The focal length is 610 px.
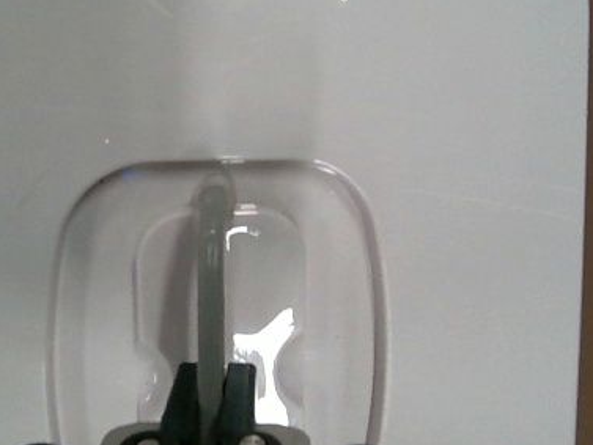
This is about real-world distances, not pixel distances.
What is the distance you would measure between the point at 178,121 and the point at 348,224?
0.058 meters

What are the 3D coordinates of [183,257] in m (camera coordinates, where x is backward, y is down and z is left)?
(-0.170, 0.010, 0.032)

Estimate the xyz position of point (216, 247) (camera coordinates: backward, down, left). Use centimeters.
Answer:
(-16.0, 0.7, 2.1)

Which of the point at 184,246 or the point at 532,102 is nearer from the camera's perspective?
the point at 184,246

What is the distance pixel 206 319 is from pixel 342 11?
9.4 centimetres

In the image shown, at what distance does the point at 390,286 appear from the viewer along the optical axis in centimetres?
18.7

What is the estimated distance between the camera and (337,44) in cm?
17.3

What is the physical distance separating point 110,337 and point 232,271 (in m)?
0.039

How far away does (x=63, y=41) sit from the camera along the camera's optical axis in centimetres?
15.6

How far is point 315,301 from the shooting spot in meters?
0.181

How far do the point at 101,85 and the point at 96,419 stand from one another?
3.71 inches

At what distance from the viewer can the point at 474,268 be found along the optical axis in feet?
0.638

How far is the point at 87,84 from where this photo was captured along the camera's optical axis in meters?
0.159

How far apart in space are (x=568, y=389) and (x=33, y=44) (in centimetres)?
19.7

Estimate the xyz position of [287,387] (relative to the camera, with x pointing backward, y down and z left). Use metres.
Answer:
(-0.183, 0.049, 0.003)

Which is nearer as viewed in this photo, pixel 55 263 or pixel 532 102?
pixel 55 263

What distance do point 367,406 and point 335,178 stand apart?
0.070m

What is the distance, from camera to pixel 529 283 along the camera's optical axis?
7.88 inches

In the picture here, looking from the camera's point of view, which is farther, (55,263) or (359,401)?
(359,401)

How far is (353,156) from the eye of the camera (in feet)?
0.585

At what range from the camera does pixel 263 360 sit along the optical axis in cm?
18.0
